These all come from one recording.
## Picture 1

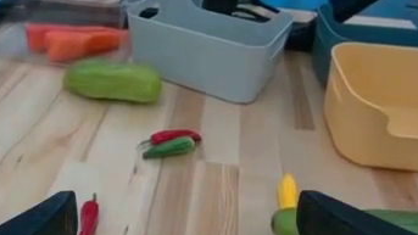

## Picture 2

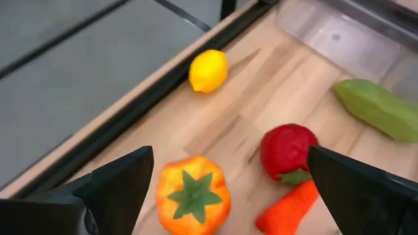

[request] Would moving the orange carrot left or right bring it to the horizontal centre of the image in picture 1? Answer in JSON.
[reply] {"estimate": "right"}
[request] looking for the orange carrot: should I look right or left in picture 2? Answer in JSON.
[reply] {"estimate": "right"}
